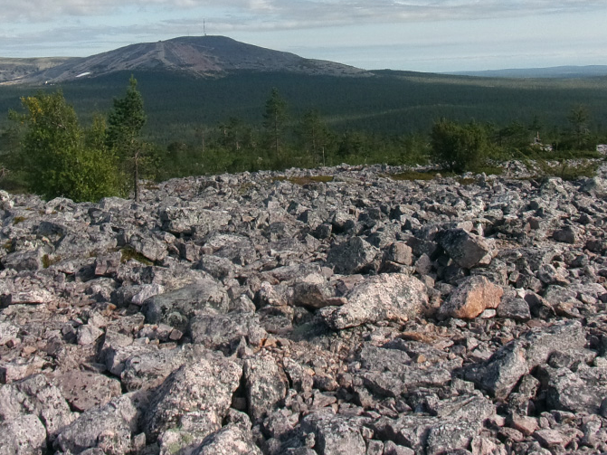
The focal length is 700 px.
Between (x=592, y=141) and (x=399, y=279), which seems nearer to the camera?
(x=399, y=279)

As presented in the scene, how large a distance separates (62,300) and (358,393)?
18.2 ft

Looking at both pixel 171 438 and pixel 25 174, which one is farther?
pixel 25 174

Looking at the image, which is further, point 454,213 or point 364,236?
point 454,213

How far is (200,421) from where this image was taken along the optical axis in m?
7.71

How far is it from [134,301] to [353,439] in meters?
5.21

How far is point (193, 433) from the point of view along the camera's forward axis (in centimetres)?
751

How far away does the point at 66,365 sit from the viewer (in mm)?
9166

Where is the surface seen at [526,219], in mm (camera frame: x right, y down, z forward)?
(5126, -187, 16533)

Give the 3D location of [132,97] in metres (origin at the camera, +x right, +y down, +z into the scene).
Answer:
(-13.91, -10.60, 56.57)

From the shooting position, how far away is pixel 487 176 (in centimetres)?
4437

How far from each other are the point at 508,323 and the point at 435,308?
1.10 meters

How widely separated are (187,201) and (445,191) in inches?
396

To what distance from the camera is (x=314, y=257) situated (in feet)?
46.6

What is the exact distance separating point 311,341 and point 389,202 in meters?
15.4

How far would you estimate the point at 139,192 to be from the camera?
50.0m

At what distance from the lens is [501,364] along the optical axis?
28.6ft

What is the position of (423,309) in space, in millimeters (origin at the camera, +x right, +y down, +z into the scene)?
(1873, 1287, 11136)

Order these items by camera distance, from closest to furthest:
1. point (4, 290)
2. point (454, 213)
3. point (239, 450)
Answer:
point (239, 450) < point (4, 290) < point (454, 213)

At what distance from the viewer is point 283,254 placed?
1416 centimetres

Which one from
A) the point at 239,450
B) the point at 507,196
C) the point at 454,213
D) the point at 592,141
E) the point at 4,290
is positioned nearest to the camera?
the point at 239,450

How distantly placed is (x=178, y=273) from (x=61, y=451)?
5178mm

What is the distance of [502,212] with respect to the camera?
17376 millimetres
